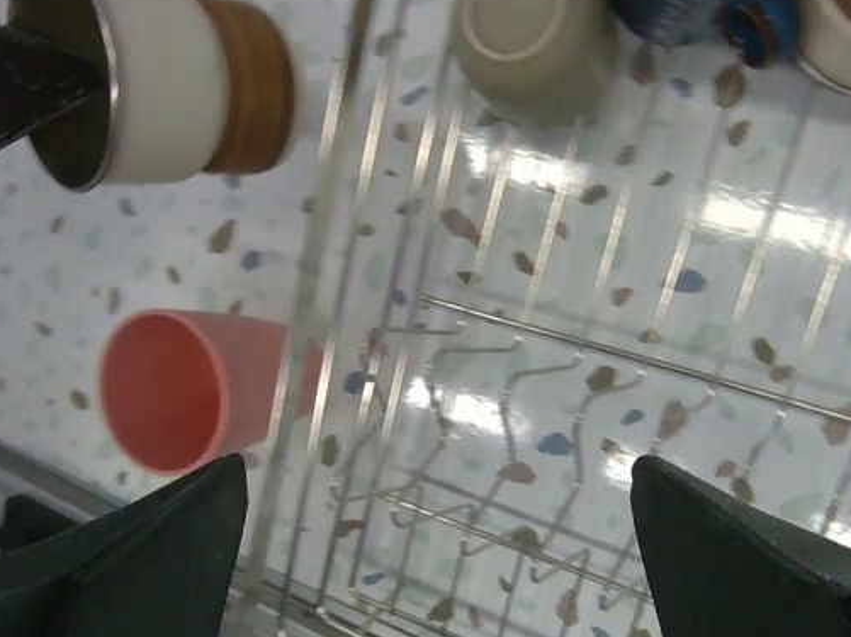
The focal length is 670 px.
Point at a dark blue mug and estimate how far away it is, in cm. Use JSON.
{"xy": [670, 9], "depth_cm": 24.3}
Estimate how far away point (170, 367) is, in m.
0.340
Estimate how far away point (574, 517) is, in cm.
35.0
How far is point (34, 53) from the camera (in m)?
0.221
